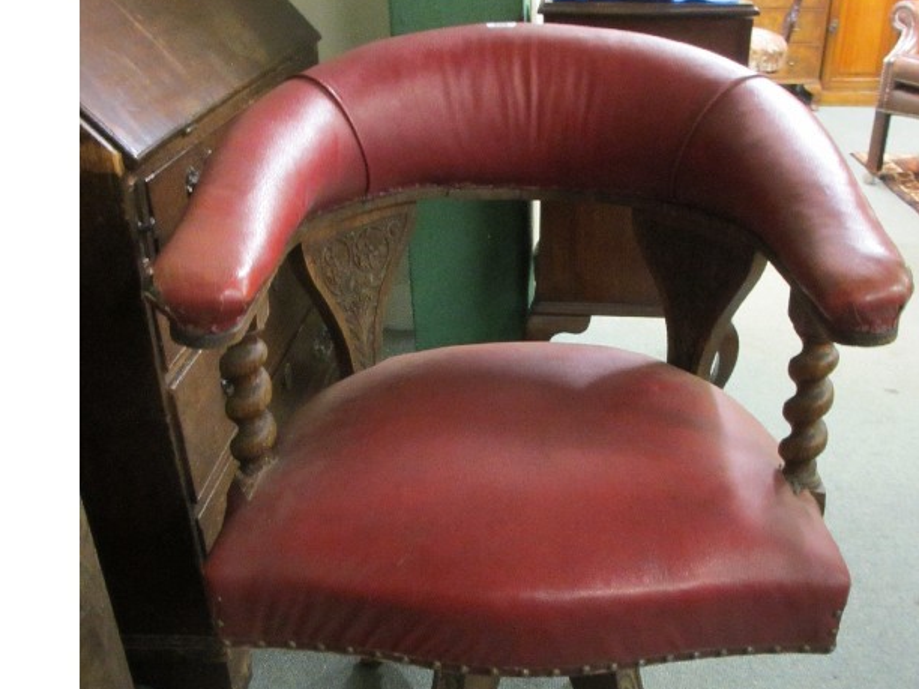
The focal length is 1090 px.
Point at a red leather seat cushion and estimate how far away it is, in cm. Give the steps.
Position in the image: (529, 518)
Opposite edges: (230, 518), (825, 527)
Apparent span = √((825 - 230)² + (527 - 518)²) = 595 px
Real span ≈ 49.9 cm
Depth = focal length × real span / apparent span = 1090 × 49.9 / 595 = 91.4 cm
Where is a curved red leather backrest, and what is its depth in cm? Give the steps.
Position in the image: (533, 147)
Opposite edges: (213, 159), (847, 171)
Apparent span = √((847 - 213)² + (171 - 159)²) = 634 px
Real span ≈ 63.0 cm
Depth = focal length × real span / apparent span = 1090 × 63.0 / 634 = 108.3 cm
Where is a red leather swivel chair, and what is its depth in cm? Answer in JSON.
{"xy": [527, 430], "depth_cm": 100.6}
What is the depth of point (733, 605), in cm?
88.9
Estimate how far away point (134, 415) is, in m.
1.18
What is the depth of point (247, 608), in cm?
91.7
